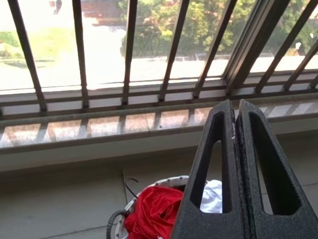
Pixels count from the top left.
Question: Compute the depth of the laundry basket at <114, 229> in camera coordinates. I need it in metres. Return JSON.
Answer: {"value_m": 1.02}

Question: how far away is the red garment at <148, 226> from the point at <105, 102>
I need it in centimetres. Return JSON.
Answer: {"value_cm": 48}

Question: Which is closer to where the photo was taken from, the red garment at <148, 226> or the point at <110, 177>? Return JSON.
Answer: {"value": "red garment at <148, 226>"}

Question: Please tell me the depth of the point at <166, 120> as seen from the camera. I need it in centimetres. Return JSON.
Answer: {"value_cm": 129}

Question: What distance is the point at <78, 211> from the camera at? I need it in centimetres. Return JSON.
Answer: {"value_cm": 138}

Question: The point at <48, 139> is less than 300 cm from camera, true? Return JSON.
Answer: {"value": true}

